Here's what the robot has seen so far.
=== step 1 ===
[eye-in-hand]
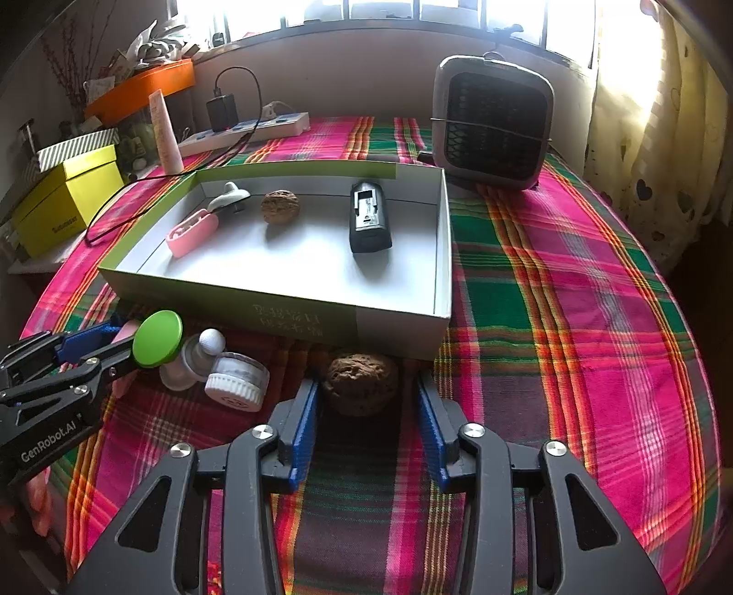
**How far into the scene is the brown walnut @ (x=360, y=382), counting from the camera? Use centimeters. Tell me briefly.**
10.5 cm or so.

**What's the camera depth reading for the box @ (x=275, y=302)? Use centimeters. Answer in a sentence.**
That's 11.8 cm.

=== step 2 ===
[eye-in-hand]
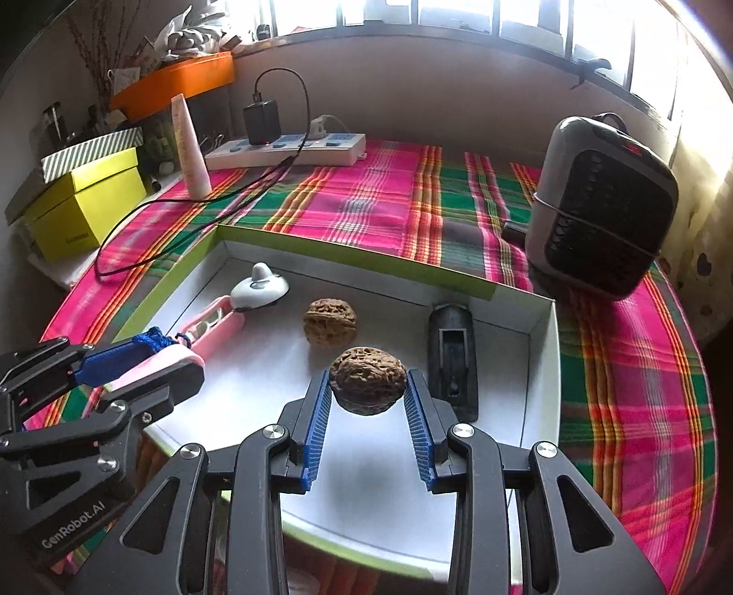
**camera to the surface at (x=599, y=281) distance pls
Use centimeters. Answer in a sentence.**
I'd say 16.2 cm.

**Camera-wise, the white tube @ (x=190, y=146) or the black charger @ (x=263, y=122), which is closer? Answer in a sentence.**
The white tube is closer to the camera.

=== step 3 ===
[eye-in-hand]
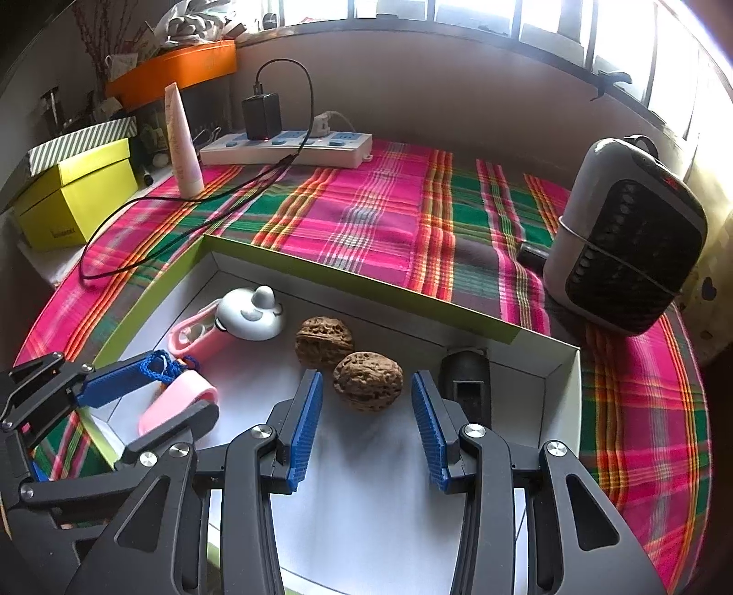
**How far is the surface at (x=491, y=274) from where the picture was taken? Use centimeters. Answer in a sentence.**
It's about 19.6 cm away.

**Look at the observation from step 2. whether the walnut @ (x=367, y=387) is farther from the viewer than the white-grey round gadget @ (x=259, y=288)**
no

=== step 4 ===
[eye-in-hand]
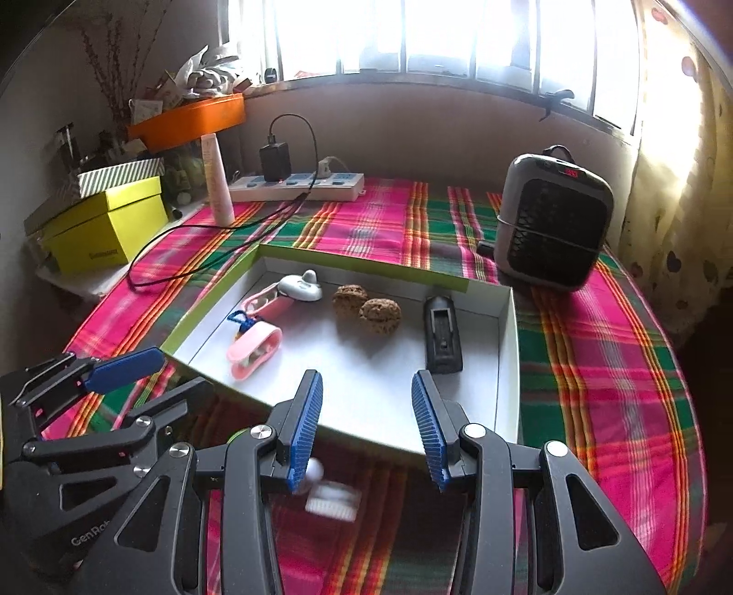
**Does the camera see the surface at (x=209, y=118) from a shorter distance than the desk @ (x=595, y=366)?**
no

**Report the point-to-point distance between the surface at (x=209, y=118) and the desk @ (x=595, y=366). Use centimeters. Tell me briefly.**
Somewhere around 69.3 cm.

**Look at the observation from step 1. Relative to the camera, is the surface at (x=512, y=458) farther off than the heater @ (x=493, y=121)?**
no

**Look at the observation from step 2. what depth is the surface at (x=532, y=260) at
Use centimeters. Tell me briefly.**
Maybe 19.3 cm.

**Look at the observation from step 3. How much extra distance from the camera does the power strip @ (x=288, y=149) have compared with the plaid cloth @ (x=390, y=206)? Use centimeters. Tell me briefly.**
by 5.0 cm

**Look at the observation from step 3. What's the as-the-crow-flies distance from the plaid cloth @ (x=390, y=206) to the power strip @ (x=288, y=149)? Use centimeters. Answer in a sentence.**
My estimate is 16.3 cm.

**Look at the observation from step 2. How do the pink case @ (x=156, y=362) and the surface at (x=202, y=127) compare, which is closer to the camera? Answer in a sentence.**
The pink case @ (x=156, y=362) is nearer.

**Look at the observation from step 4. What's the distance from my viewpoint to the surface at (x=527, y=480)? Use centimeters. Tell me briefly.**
Looks like 6.2 cm.

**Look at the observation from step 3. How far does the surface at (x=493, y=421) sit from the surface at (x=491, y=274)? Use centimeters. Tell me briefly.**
~11.2 cm

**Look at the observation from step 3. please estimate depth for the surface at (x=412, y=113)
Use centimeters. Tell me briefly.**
Around 38.7 cm.

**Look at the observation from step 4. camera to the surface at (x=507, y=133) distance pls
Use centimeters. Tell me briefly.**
Somewhere near 43.2 cm.

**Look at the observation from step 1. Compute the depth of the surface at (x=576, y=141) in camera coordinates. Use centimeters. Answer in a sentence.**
The depth is 41.8 cm.

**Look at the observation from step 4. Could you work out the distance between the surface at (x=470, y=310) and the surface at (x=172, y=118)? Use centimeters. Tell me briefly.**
Best guess: 60.5 cm.

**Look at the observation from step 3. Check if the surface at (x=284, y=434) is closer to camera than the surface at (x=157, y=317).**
yes

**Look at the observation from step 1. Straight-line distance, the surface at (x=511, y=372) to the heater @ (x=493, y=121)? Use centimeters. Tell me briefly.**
Roughly 21.6 cm.

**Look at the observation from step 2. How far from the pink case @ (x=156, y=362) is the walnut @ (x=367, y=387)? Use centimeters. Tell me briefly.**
Roughly 9.5 cm.

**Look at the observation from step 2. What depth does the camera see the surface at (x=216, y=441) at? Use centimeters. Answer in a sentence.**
The camera is 12.4 cm from the surface at (x=216, y=441).

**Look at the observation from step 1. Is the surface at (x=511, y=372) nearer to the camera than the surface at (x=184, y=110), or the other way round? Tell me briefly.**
The surface at (x=511, y=372), by the look of it.

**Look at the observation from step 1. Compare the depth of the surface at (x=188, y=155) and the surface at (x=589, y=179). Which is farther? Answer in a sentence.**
The surface at (x=589, y=179) is further.

